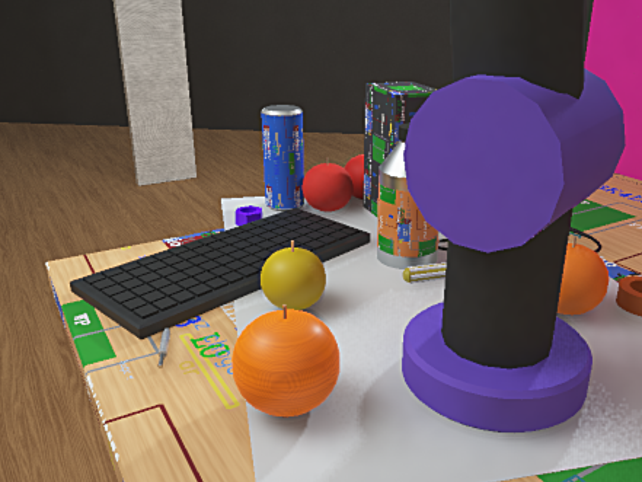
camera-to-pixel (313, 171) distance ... 0.82 m.
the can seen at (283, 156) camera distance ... 0.81 m.
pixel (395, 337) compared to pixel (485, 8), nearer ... Pixel (485, 8).
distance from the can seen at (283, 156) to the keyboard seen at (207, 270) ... 0.23 m.
